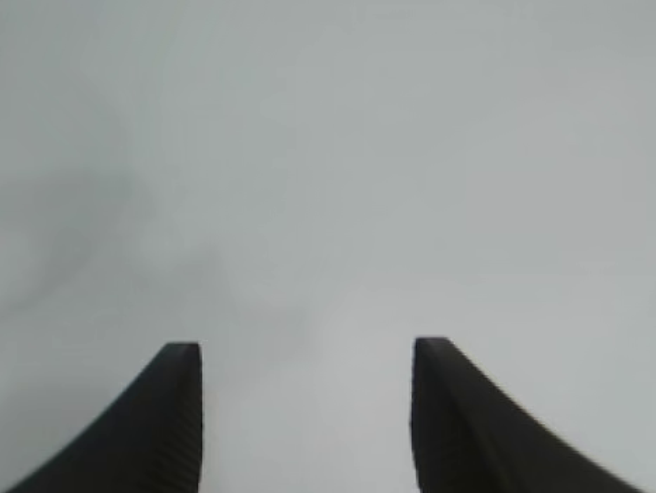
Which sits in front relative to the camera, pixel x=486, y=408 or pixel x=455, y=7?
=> pixel x=486, y=408
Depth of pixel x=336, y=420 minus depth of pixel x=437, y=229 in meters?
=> -0.054 m
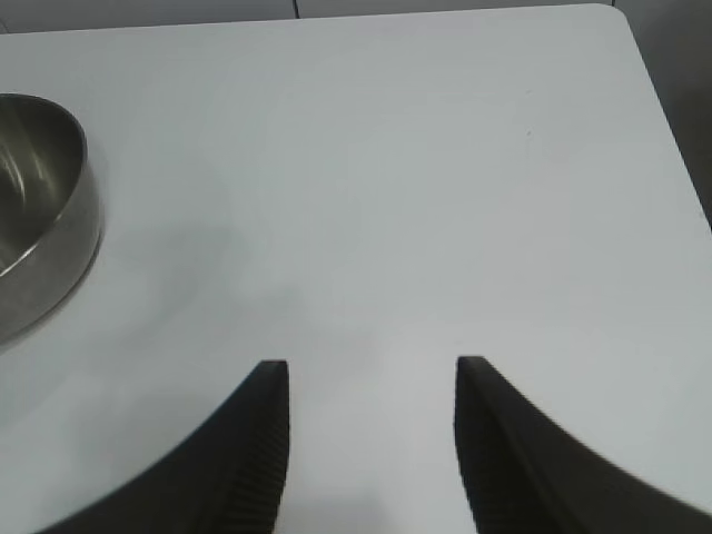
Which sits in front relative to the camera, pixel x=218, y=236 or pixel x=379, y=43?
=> pixel x=218, y=236
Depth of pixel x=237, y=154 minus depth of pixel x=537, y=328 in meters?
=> 0.104 m
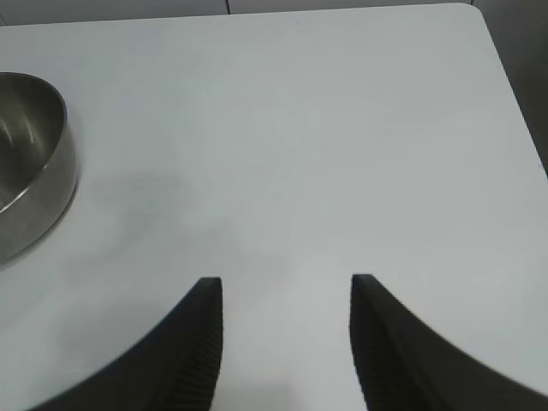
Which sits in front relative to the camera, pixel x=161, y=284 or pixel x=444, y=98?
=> pixel x=161, y=284
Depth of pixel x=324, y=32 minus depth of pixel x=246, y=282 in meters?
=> 0.187 m
